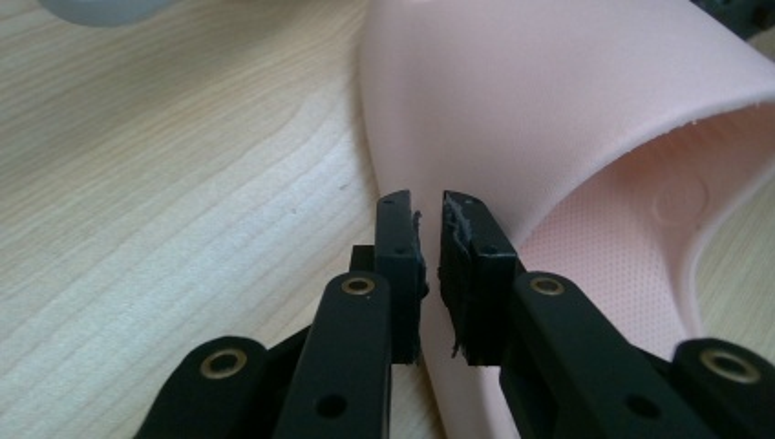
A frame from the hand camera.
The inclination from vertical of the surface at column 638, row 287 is 56°.
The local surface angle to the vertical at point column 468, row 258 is 0°.
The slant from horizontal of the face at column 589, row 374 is 49°.
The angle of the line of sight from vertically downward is 20°.
